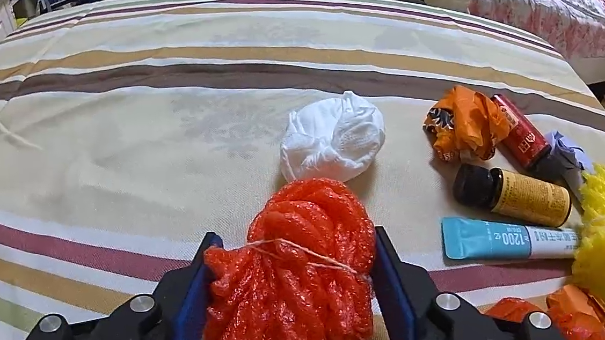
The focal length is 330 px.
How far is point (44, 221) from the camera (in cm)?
13.9
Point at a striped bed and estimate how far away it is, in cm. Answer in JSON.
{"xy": [128, 130], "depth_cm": 18.6}
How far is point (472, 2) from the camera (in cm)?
54.9
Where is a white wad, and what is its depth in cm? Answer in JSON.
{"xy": [333, 138], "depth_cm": 13.8}
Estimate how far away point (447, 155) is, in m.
0.167
